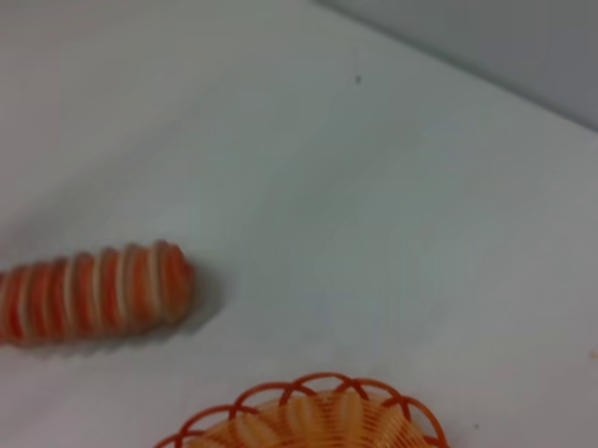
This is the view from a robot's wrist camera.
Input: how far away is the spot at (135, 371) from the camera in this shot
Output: 405 millimetres
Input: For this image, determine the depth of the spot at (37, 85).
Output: 602 millimetres
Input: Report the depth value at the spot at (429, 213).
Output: 429 millimetres
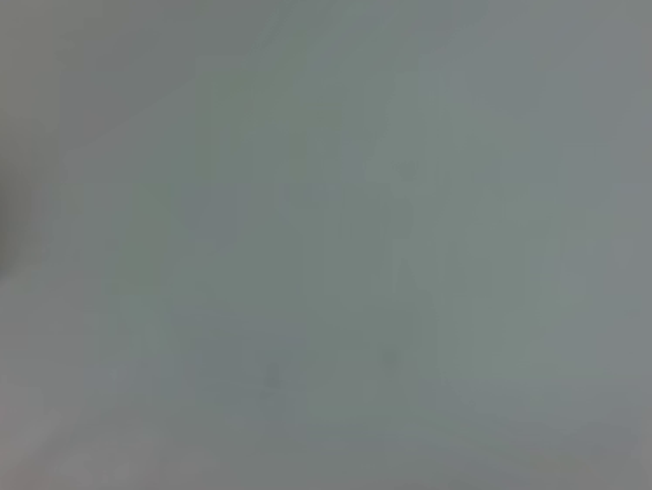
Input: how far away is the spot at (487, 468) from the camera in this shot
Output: 227 millimetres
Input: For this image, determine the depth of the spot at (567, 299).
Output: 243 millimetres
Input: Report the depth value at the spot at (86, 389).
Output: 232 millimetres
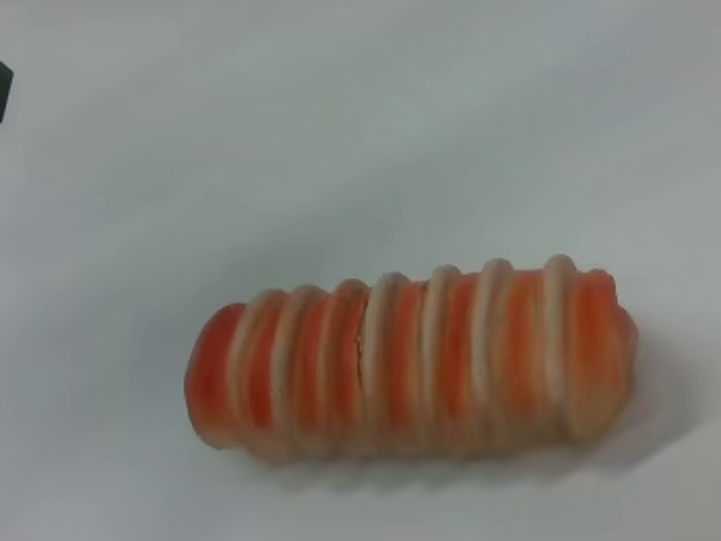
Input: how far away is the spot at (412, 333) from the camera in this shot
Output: 372 millimetres
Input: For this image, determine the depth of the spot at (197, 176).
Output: 559 millimetres
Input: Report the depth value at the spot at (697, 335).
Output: 392 millimetres
